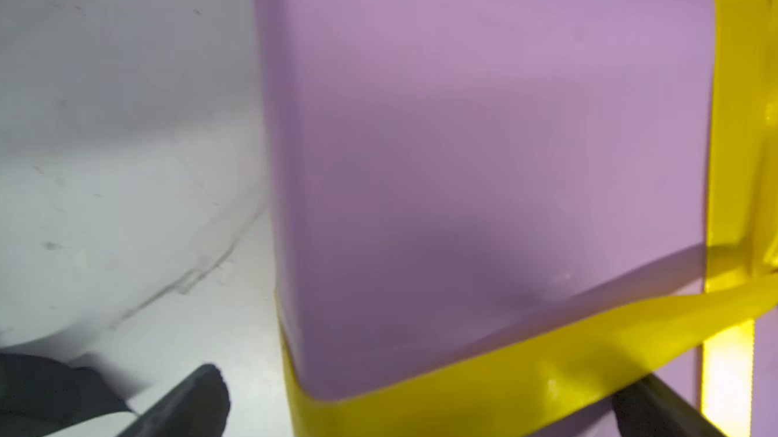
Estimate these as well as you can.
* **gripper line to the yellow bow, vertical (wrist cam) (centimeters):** up 2.2
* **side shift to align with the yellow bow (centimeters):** right 3.3
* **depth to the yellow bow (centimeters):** 7.7
